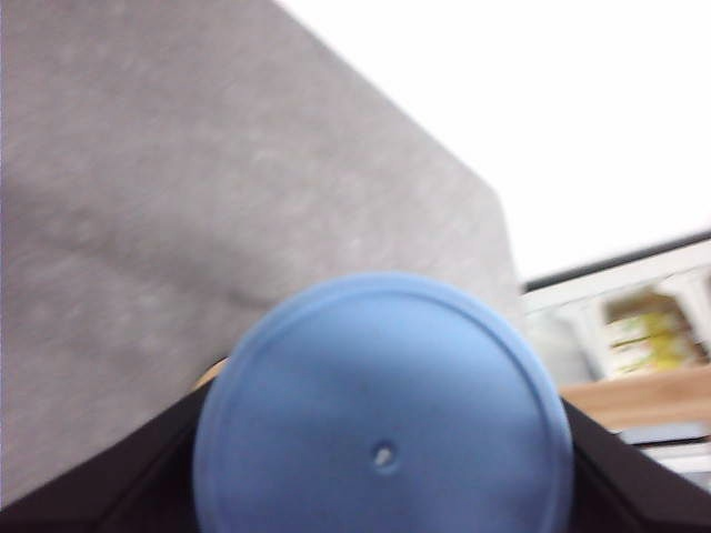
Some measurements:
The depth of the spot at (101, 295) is 34.4 cm.
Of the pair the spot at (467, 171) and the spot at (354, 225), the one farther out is the spot at (467, 171).
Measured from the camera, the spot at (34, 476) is 28.2 cm away.
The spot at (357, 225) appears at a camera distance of 62.8 cm.
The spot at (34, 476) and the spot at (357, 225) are 42.1 cm apart.
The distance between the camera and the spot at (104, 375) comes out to 32.9 cm.
